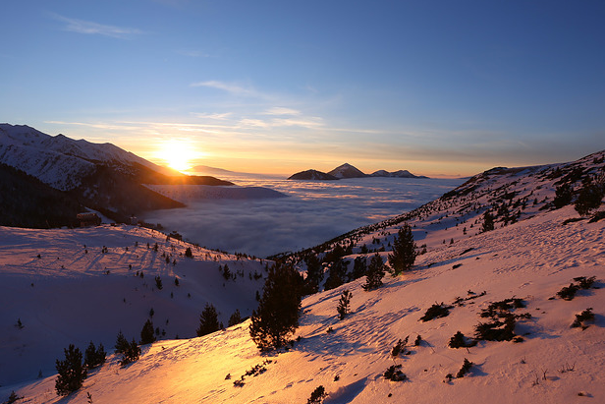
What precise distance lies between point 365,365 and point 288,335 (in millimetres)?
4368

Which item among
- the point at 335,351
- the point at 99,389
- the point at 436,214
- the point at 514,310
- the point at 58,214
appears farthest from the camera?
the point at 58,214

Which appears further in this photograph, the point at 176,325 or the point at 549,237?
the point at 176,325

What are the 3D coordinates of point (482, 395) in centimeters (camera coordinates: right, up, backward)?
(241, -262, -401)

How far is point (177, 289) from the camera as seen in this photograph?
72.9 ft

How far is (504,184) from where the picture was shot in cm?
6741

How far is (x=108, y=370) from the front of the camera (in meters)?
10.6

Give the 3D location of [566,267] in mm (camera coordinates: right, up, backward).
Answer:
(6906, -1786, -8181)

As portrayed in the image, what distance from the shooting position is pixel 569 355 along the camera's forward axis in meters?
4.31

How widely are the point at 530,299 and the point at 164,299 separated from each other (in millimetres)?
20881

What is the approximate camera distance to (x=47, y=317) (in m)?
15.2

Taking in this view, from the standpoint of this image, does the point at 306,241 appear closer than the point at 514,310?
No

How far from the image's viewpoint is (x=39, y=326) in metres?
14.3

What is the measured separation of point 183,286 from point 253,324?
52.0 feet

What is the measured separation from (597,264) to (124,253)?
2986 cm

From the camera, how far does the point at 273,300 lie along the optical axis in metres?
9.64

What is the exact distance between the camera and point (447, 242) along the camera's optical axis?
2687 centimetres

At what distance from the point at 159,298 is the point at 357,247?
2606 cm

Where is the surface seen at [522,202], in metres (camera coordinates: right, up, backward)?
(23.91, -0.24, -34.29)

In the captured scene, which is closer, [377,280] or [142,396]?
[142,396]

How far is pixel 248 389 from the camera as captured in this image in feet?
21.3

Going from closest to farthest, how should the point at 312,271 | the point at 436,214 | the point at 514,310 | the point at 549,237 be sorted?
1. the point at 514,310
2. the point at 549,237
3. the point at 312,271
4. the point at 436,214

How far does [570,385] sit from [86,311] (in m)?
21.4
